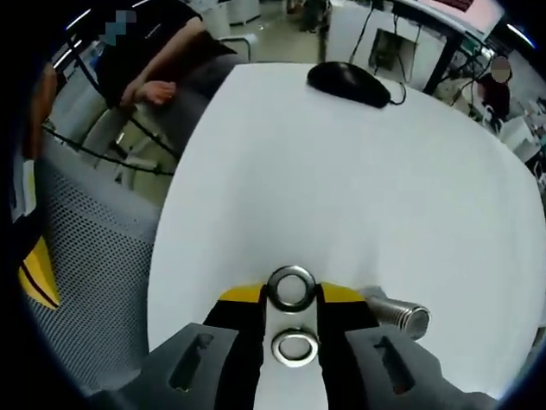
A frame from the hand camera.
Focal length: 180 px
What's the depth to the table at <248, 152>?
17.1 cm
Give me the difference in range between the black mouse at <347, 83> and the short metal cylinder at <399, 313>, the first being farther.
12.1 cm
Can you measure the surface at <214, 176> to the surface at <380, 312>?
16.9 cm
Straight-line distance, the black mouse at <347, 83> to the table at <248, 152>?
15.8 cm
Depth-wise, the surface at <380, 312> or the surface at <154, 335>: which comes first?
the surface at <380, 312>
